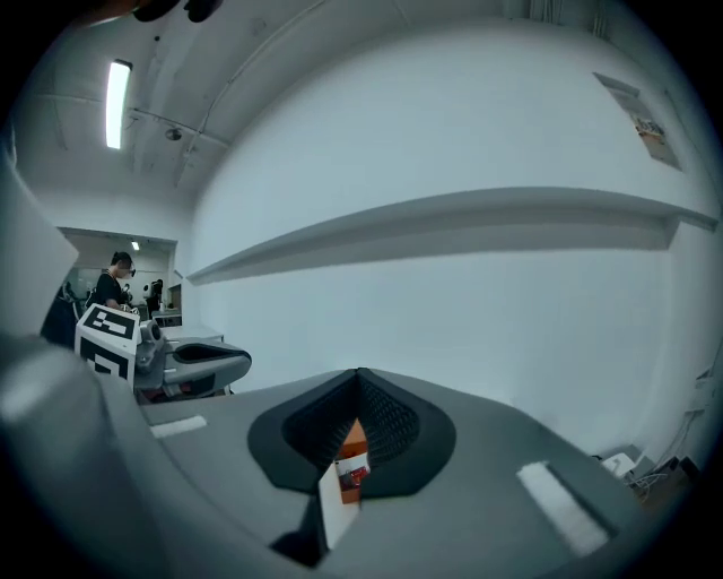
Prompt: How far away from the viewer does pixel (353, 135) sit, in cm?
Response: 59.1 cm

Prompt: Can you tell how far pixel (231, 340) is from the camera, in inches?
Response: 57.8 in

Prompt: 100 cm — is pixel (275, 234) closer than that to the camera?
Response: yes

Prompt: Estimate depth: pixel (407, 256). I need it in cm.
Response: 66.1 cm

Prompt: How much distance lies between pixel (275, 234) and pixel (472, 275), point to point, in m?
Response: 0.915 m

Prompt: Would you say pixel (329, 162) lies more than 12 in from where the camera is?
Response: yes

